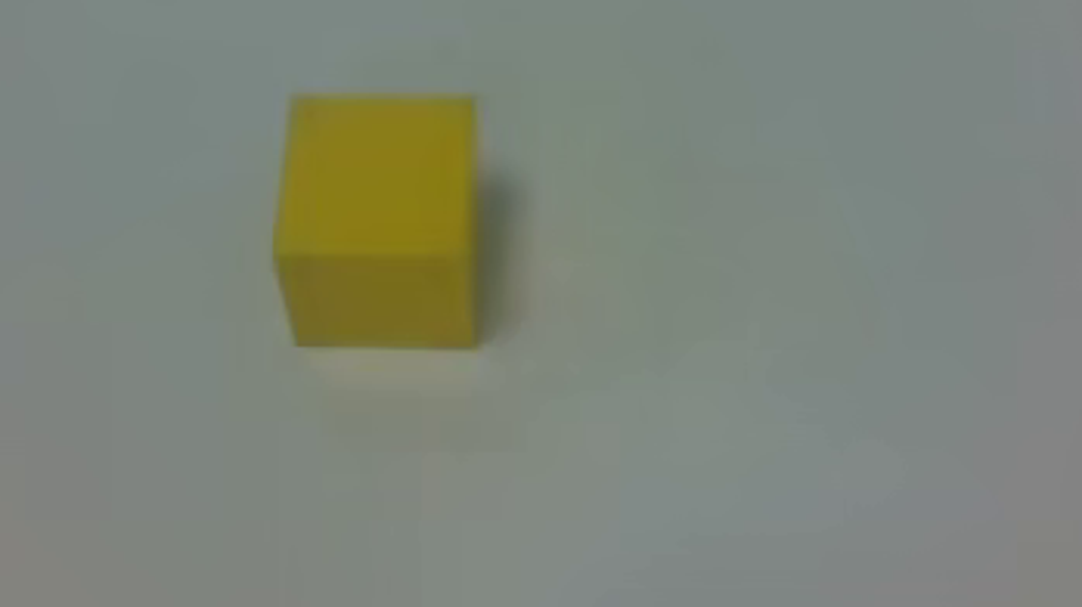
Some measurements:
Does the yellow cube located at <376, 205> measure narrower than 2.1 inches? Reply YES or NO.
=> YES
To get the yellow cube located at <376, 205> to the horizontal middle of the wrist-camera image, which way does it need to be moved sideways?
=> right
